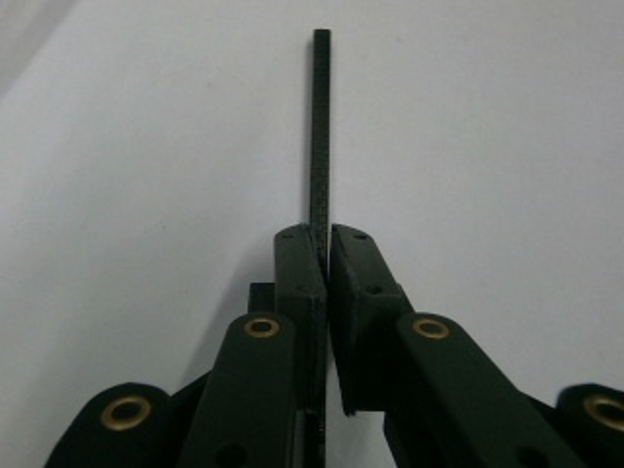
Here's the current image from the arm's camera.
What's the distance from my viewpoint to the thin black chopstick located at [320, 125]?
About 13.1 centimeters

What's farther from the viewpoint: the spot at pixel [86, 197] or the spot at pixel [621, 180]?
The spot at pixel [621, 180]

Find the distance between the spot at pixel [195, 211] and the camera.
About 11.8 centimeters

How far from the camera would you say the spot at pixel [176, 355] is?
About 10.3 centimeters

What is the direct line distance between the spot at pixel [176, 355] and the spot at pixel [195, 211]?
About 4.0 centimeters

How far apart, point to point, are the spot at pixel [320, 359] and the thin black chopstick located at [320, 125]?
About 7.6 centimeters

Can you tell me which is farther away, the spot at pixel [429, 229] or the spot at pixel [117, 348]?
The spot at pixel [429, 229]

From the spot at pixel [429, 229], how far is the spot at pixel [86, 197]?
About 9.9 centimeters

